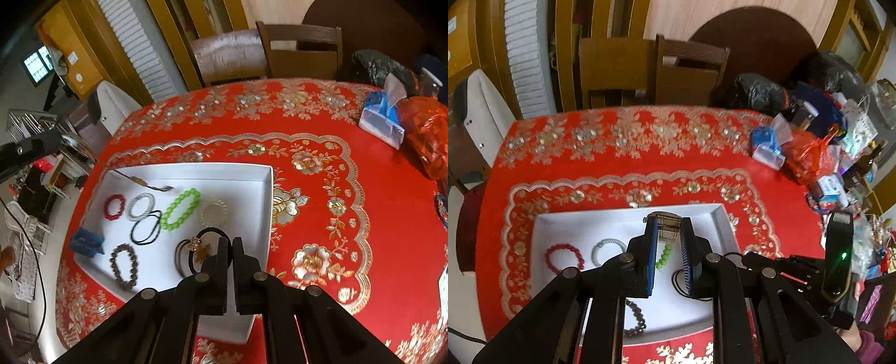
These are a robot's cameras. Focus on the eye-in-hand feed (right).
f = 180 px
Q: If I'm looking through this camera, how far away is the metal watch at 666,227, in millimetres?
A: Approx. 128 millimetres
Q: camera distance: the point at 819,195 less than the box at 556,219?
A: No
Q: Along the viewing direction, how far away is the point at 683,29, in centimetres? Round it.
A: Approx. 76 centimetres
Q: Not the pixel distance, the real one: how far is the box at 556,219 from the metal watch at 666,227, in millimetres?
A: Approx. 236 millimetres
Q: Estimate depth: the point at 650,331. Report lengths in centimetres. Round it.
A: Approx. 21 centimetres
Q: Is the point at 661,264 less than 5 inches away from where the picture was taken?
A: No
